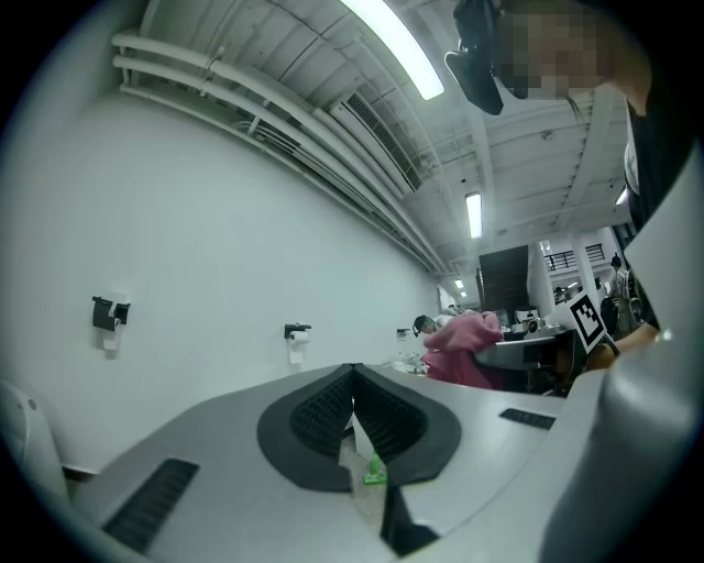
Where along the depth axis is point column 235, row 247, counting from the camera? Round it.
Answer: Around 0.95 m.
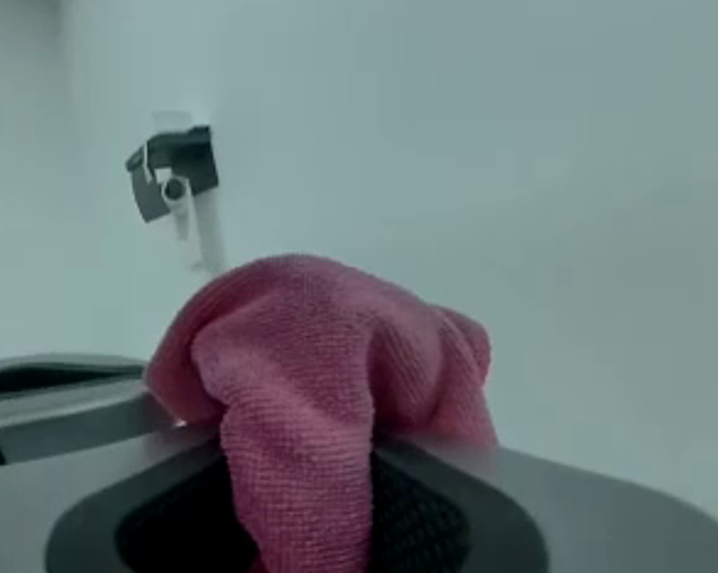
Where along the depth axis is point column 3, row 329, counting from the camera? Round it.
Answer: Around 1.08 m.
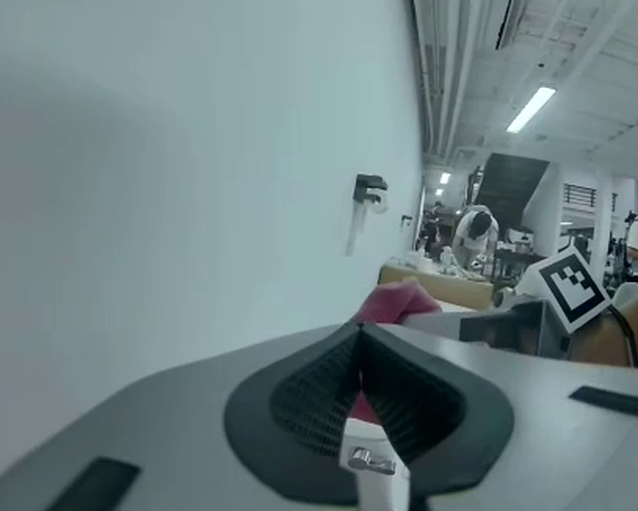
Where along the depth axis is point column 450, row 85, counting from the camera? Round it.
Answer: Around 1.75 m.
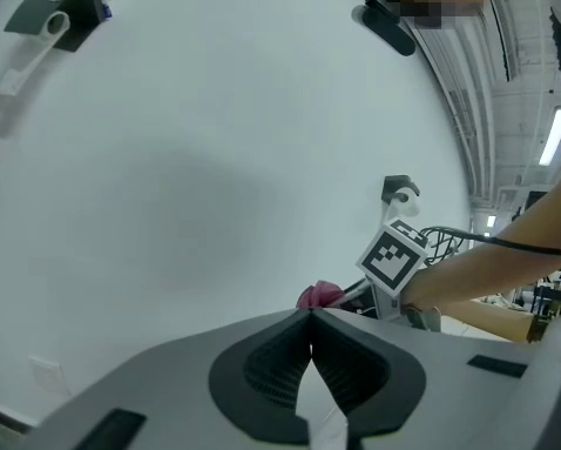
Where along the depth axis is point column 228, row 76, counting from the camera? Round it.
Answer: Around 0.31 m.
